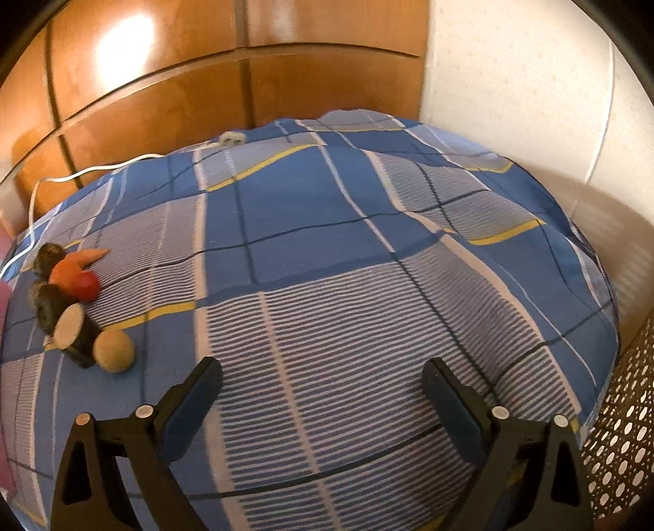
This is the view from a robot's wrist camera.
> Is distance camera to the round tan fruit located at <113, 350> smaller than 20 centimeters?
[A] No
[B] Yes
[B]
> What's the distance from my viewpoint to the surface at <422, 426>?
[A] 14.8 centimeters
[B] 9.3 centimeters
[B]
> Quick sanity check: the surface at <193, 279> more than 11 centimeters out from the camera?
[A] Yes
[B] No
[A]
